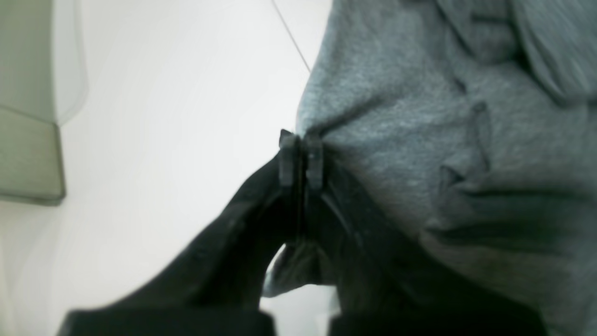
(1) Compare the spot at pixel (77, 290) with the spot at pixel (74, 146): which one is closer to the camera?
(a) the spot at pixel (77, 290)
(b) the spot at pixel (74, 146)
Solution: a
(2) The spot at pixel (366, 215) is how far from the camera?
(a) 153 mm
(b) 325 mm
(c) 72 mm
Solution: c
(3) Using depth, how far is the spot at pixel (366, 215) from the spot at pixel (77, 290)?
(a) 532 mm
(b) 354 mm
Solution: b
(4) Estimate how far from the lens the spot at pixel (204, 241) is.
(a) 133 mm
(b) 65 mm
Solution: b
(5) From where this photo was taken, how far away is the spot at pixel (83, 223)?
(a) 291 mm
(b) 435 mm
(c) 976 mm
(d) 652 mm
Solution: a
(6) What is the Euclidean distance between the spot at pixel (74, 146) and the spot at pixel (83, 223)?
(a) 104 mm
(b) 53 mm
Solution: a
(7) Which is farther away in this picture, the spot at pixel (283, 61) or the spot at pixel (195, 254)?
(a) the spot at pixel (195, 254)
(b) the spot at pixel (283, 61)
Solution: b
